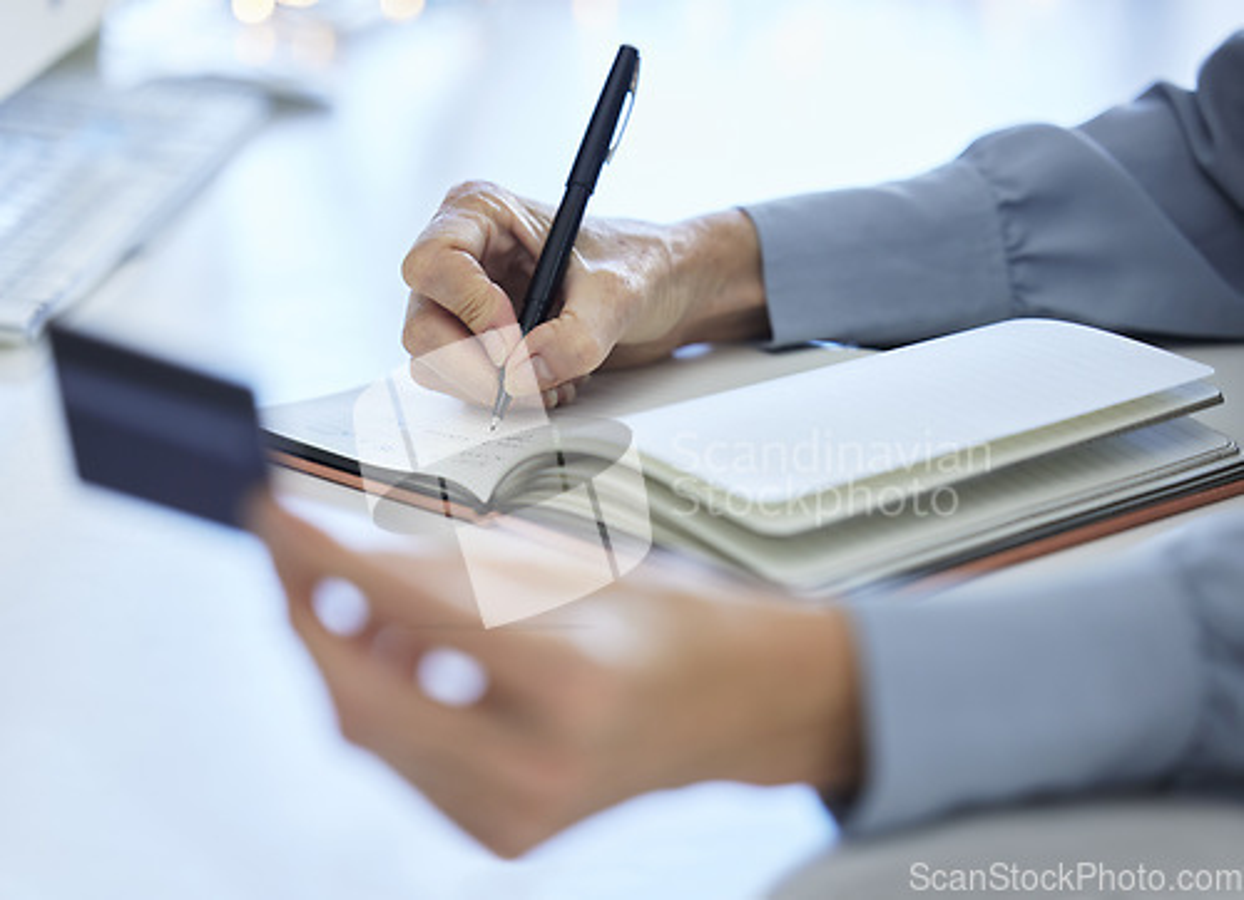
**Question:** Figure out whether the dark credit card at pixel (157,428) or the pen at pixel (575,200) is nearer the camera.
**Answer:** The dark credit card

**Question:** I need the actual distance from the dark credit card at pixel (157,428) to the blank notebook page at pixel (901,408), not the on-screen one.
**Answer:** Approx. 210 mm

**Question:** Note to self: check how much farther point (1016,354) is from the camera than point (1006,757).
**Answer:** Approx. 148 mm

